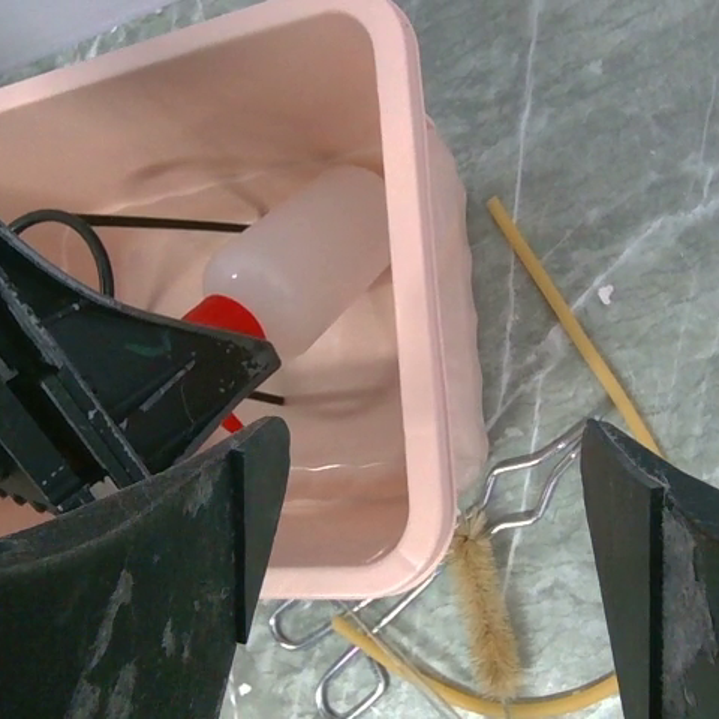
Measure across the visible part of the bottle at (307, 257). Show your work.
Actual size ≈ 5.6 cm
Endpoints: (265, 215), (352, 302)
Size in pixels = √((352 − 265)² + (302 − 215)²) = 123 px
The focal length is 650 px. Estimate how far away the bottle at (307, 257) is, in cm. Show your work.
Depth = focal length × actual size ÷ size in pixels = 650 × 5.6 ÷ 123 = 29.6 cm
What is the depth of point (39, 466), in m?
0.18
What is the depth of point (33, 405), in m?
0.19
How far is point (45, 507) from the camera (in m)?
0.19
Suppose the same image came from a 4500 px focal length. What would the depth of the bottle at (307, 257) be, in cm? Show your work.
Depth = focal length × actual size ÷ size in pixels = 4500 × 5.6 ÷ 123 = 204.9 cm
